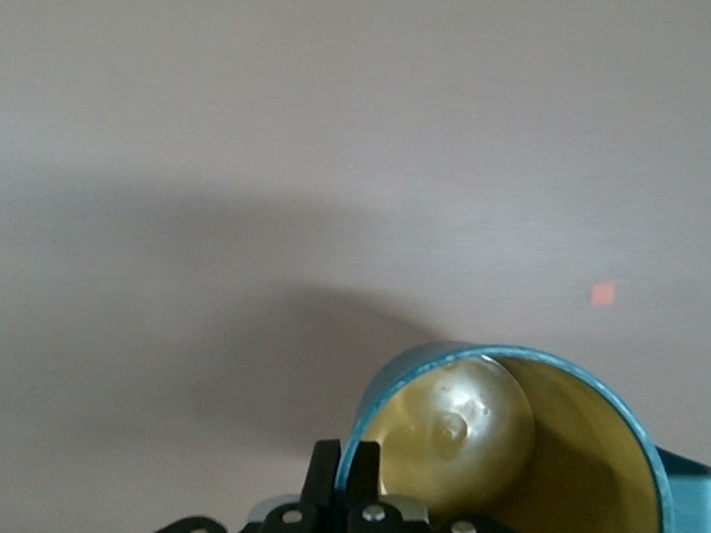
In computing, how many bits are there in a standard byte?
A standard byte has eight bits.
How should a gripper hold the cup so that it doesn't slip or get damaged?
Pinch its wall firmly but gently, with one finger inside the rim and one outside.
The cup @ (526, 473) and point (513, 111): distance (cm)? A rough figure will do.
Best guess: 16 centimetres.
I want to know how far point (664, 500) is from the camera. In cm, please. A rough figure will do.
The camera is 13 centimetres from point (664, 500).
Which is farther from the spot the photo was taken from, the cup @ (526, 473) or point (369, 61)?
I think point (369, 61).
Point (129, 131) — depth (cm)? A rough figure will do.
Point (129, 131) sits about 26 centimetres away.
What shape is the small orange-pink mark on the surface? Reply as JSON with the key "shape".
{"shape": "square"}
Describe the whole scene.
A blue cup with a shiny yellow-gold inside is at the lower right, next to the black fingers of a gripper. The plain greyish surface behind it is mostly empty, apart from a small orange-pink patch. A soft, dark shadow spreads to the left of the cup.
